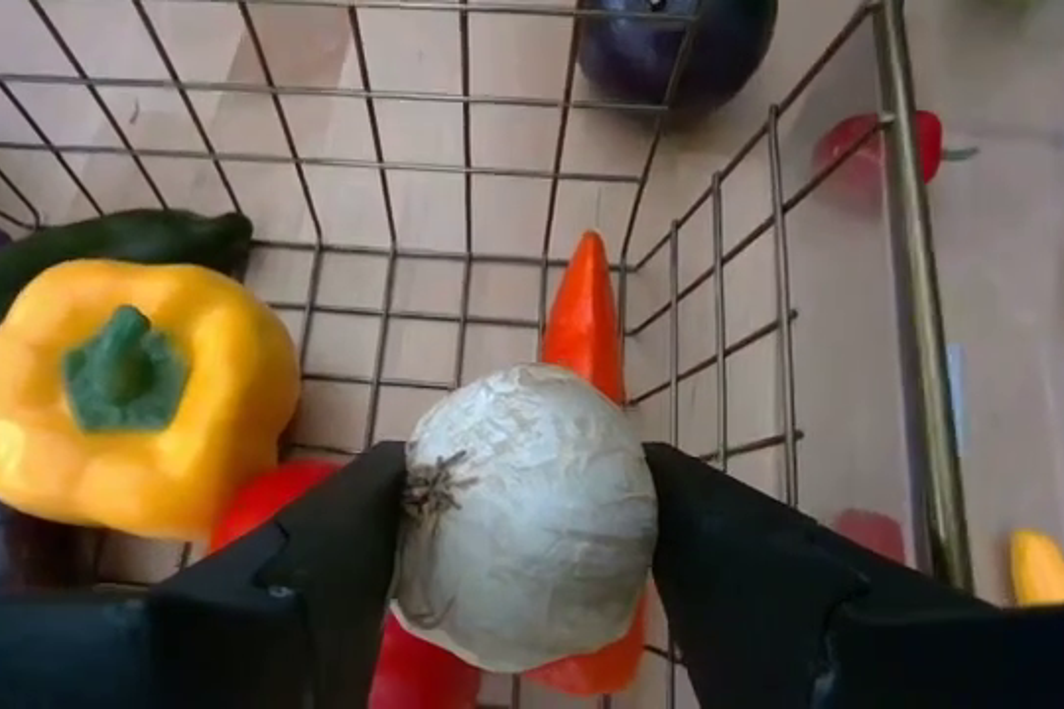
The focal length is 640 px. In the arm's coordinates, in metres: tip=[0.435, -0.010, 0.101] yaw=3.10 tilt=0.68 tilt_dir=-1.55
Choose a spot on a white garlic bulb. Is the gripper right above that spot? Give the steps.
White garlic bulb: at (523, 516)
Spot straight below the gripper: (527, 473)
Error right in the image ≈ -0.002 m
Error up in the image ≈ -0.010 m
Image right, in the arm's axes = (cos(yaw), sin(yaw)) = (cos(3.10), sin(3.10)) = (-0.999, 0.042)
Image up, in the arm's axes = (-sin(yaw), cos(yaw)) = (-0.042, -0.999)
Move = error right * image right + error up * image up = -0.002 * (-0.999, 0.042) + (-0.010) * (-0.042, -0.999) = (0.002, 0.010) m
Goal = tip + move = (0.435, -0.010) + (0.002, 0.010) = (0.437, 0.000) m
Length of the move = sqrt(0.002^2 + 0.010^2) = 0.010 m
Lined up (within 0.02 m)? 0.010 < 0.02, so yes
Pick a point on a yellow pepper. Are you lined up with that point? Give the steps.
Yellow pepper: at (131, 396)
Spot straight below the gripper: (527, 473)
Error right in the image ≈ -0.094 m
Error up in the image ≈ 0.024 m
Image right, in the arm's axes = (cos(yaw), sin(yaw)) = (cos(3.10), sin(3.10)) = (-0.999, 0.042)
Image up, in the arm's axes = (-sin(yaw), cos(yaw)) = (-0.042, -0.999)
Move = error right * image right + error up * image up = -0.094 * (-0.999, 0.042) + 0.024 * (-0.042, -0.999) = (0.093, -0.028) m
Goal = tip + move = (0.435, -0.010) + (0.093, -0.028) = (0.528, -0.038) m
Length of the move = sqrt(0.093^2 + (-0.028)^2) = 0.097 m
Lined up (within 0.02 m)? 0.097 >= 0.02, so no
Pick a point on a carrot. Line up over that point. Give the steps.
Carrot: at (582, 325)
Spot straight below the gripper: (527, 473)
Error right in the image ≈ 0.020 m
Error up in the image ≈ 0.055 m
Image right, in the arm's axes = (cos(yaw), sin(yaw)) = (cos(3.10), sin(3.10)) = (-0.999, 0.042)
Image up, in the arm's axes = (-sin(yaw), cos(yaw)) = (-0.042, -0.999)
Move = error right * image right + error up * image up = 0.020 * (-0.999, 0.042) + 0.055 * (-0.042, -0.999) = (-0.022, -0.054) m
Goal = tip + move = (0.435, -0.010) + (-0.022, -0.054) = (0.413, -0.064) m
Length of the move = sqrt((-0.022)^2 + (-0.054)^2) = 0.058 m
Lined up before moving (within 0.02 m)? 0.058 >= 0.02, so no
